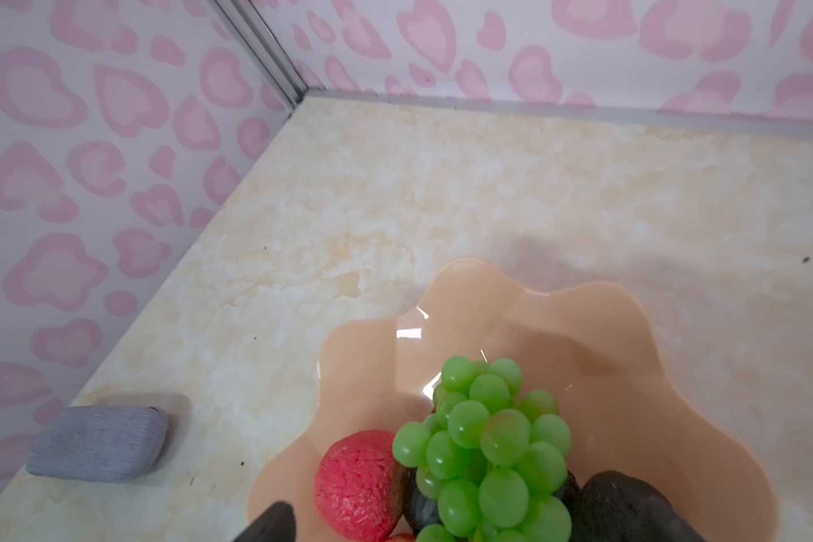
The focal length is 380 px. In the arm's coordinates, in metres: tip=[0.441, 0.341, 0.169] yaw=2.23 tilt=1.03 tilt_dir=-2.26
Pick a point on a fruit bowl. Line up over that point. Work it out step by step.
Fruit bowl: at (576, 335)
Where the gripper would land: (505, 525)
Offset right in the picture: about 0.033 m
Offset up in the picture: about 0.090 m
Picture right, in the arm's axes = (cos(yaw), sin(yaw)) = (cos(2.23), sin(2.23)) = (-0.612, 0.790)
Picture up, in the arm's axes = (-sin(yaw), cos(yaw)) = (-0.790, -0.612)
Move = offset right * picture right + offset up * picture up = 0.033 * (-0.612, 0.790) + 0.090 * (-0.790, -0.612) = (-0.091, -0.029) m
Goal = tip + move = (0.441, 0.341) + (-0.091, -0.029) = (0.350, 0.312) m
Distance to move = sqrt((-0.091)^2 + (-0.029)^2) = 0.096 m
Lined up before the move (within 0.02 m)? 0.096 >= 0.02, so no
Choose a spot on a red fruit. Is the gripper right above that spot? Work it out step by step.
Red fruit: at (362, 475)
Where the gripper would land: (505, 525)
Offset right in the picture: about -0.088 m
Offset up in the picture: about 0.024 m
Picture right, in the arm's axes = (cos(yaw), sin(yaw)) = (cos(2.23), sin(2.23)) = (-0.612, 0.790)
Picture up, in the arm's axes = (-sin(yaw), cos(yaw)) = (-0.790, -0.612)
Move = offset right * picture right + offset up * picture up = -0.088 * (-0.612, 0.790) + 0.024 * (-0.790, -0.612) = (0.035, -0.084) m
Goal = tip + move = (0.441, 0.341) + (0.035, -0.084) = (0.476, 0.257) m
Distance to move = sqrt(0.035^2 + (-0.084)^2) = 0.091 m
Lined up (within 0.02 m)? 0.091 >= 0.02, so no
